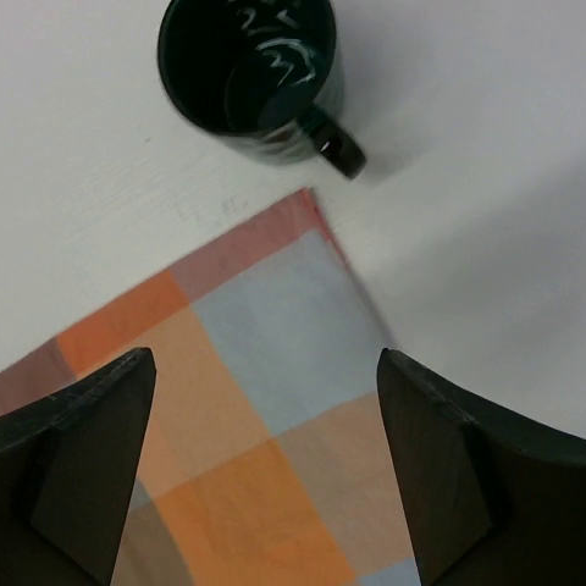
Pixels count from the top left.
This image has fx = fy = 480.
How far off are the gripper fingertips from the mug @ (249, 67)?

22.4 centimetres

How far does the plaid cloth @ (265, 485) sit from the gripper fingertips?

20.1 centimetres

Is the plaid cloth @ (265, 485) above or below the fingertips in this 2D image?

below

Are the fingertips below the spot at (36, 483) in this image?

no

